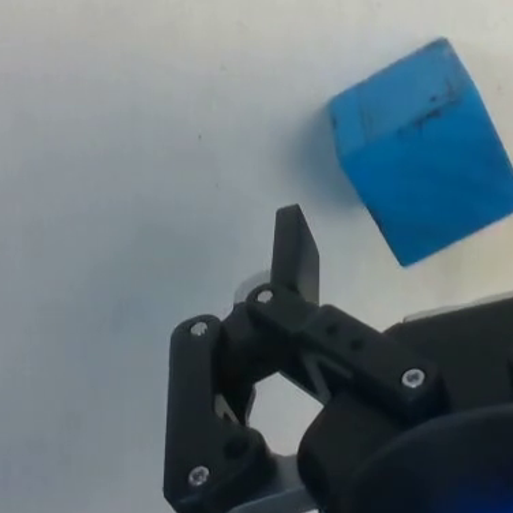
In this image, is the block narrower than 3.5 inches? yes
how far away is the block from the camera in this shot
Answer in inches. Roughly is fine. 10 inches
